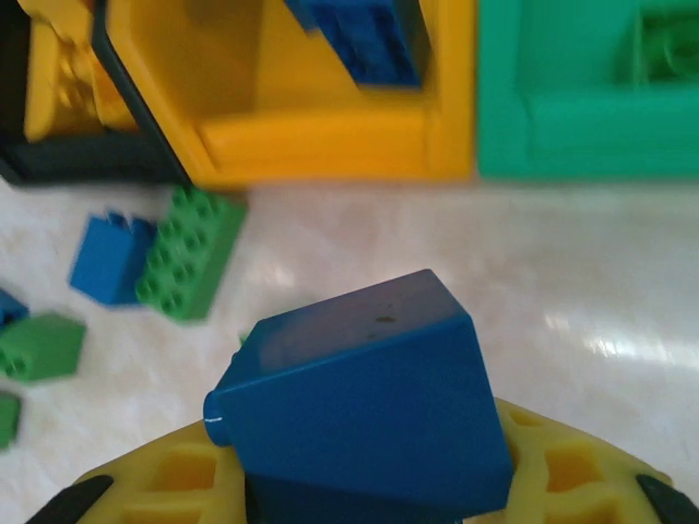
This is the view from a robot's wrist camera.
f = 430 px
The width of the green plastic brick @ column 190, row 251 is 3.6 centimeters.
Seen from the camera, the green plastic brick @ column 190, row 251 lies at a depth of 20.3 centimeters.
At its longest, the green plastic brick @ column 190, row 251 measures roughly 6.1 centimeters.
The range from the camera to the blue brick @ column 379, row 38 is 15.4 centimeters.
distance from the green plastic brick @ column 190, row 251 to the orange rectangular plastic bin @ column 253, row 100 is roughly 7.9 centimeters
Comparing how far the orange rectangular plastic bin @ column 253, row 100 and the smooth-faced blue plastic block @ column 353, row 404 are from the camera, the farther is the orange rectangular plastic bin.
